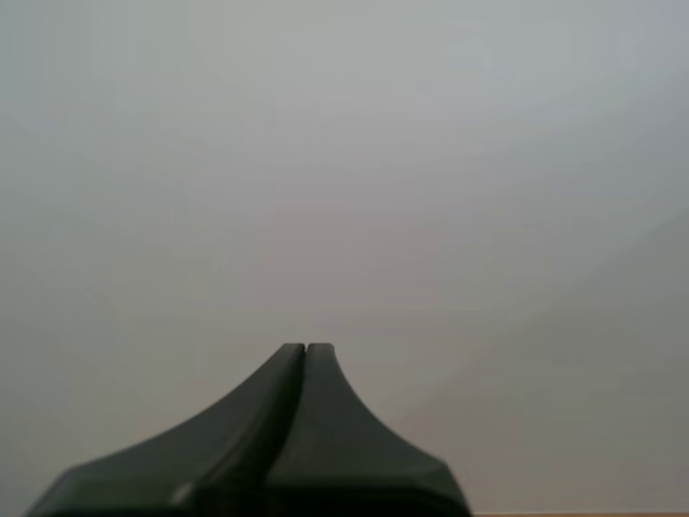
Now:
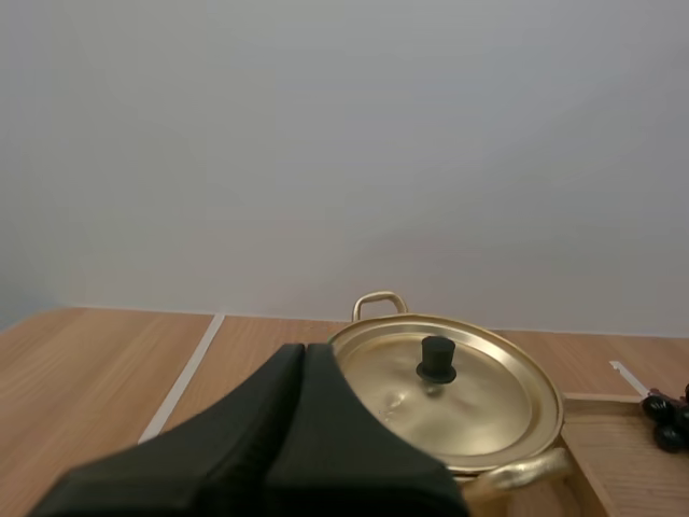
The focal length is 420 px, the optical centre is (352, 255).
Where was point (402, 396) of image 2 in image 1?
out of view
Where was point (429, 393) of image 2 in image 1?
out of view
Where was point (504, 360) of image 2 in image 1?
out of view
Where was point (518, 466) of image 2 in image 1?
out of view
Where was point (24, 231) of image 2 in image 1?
[52, 432]
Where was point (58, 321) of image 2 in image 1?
out of view
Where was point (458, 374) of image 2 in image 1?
out of view
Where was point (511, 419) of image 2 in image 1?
out of view
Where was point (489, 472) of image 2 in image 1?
out of view
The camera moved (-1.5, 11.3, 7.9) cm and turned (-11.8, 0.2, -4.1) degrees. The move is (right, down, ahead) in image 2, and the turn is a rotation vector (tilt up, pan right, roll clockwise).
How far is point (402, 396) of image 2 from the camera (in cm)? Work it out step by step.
In image 1: out of view, so can't triangulate
Depth by eye: about 27.5 cm
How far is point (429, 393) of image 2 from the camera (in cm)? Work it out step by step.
In image 1: out of view, so can't triangulate
Depth by eye: about 27.5 cm
